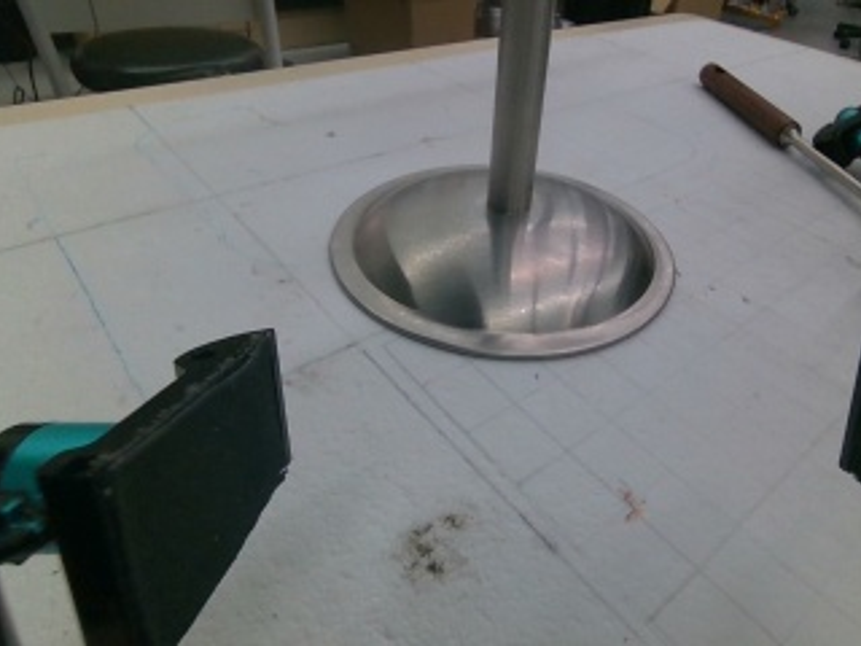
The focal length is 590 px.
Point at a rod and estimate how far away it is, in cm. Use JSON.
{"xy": [523, 109], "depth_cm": 22.8}
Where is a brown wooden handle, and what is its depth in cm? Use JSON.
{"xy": [754, 109], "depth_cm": 41.4}
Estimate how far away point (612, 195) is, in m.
0.299
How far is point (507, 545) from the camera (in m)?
0.149
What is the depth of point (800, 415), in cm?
19.6
